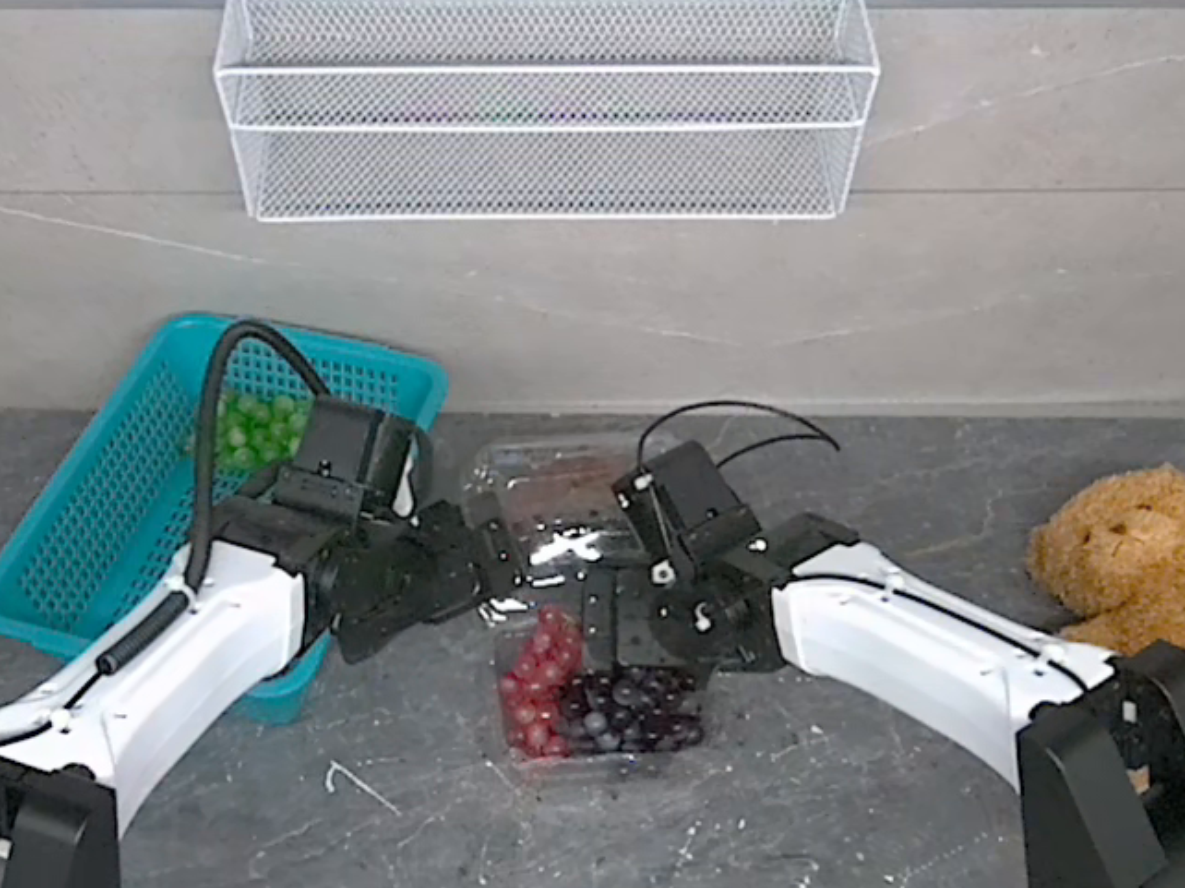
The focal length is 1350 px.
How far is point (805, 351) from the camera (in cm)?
121.4
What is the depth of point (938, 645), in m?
0.638
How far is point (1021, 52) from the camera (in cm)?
99.1
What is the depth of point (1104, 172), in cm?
107.5
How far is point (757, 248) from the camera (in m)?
1.129
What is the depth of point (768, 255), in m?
1.128
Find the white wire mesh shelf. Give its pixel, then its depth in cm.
(349, 115), 95.5 cm
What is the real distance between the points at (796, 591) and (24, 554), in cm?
60.1
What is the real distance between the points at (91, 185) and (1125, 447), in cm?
92.6
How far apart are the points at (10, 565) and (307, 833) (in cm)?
30.0
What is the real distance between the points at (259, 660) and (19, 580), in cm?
44.5
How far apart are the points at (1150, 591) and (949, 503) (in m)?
0.195
